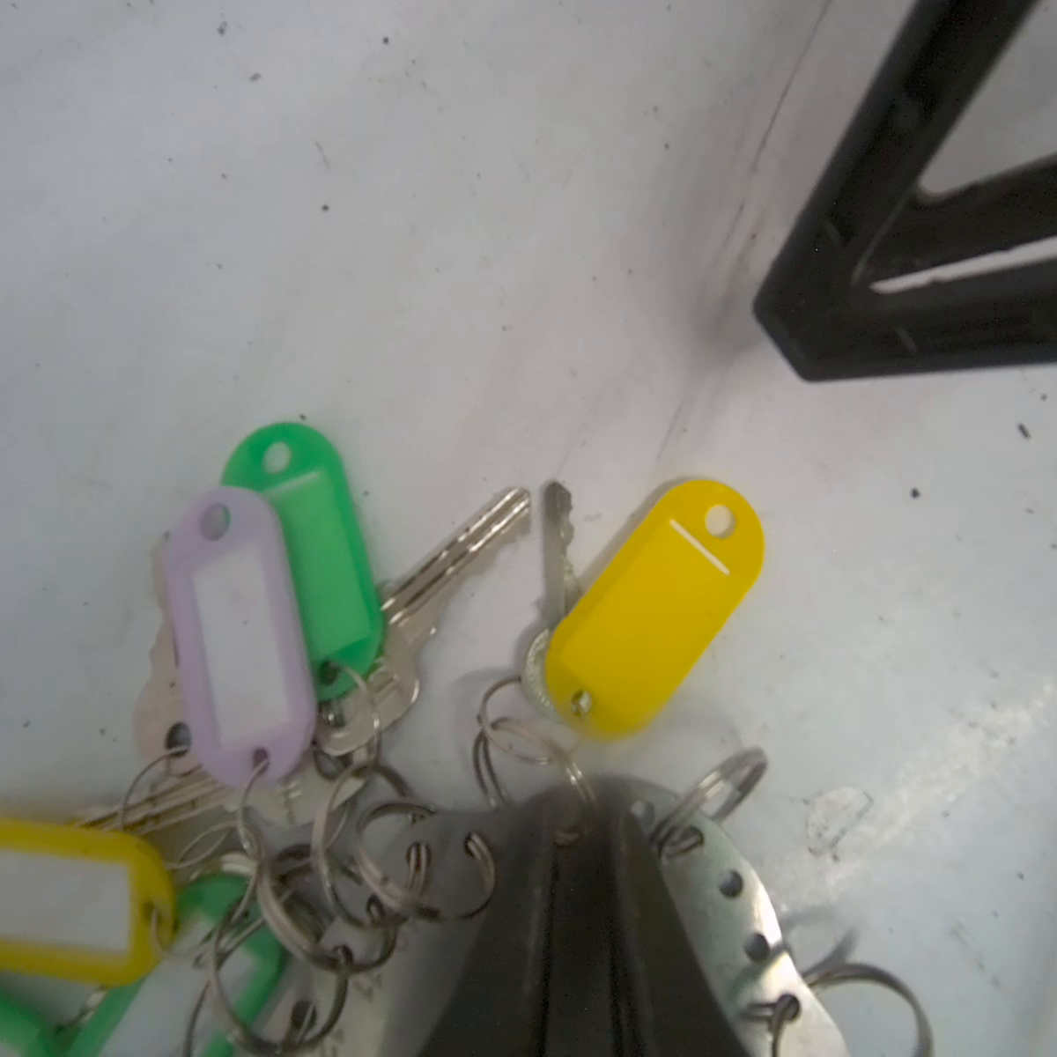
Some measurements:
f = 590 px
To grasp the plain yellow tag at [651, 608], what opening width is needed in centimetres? 2.2
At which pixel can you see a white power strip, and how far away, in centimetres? not in view
